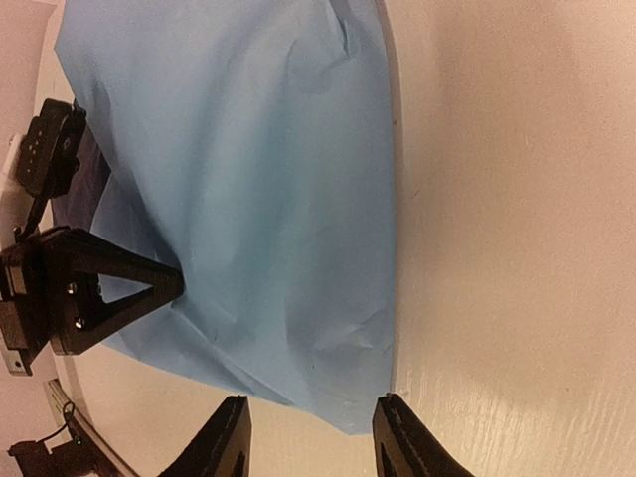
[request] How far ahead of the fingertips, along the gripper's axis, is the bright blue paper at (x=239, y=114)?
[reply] 3.9 in from the fingertips.
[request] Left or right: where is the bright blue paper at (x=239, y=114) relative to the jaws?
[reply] For the bright blue paper at (x=239, y=114), it's left.
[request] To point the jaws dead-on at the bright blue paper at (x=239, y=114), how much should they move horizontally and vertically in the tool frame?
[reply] It's 1.4 in left and 2.9 in up in the gripper's frame.
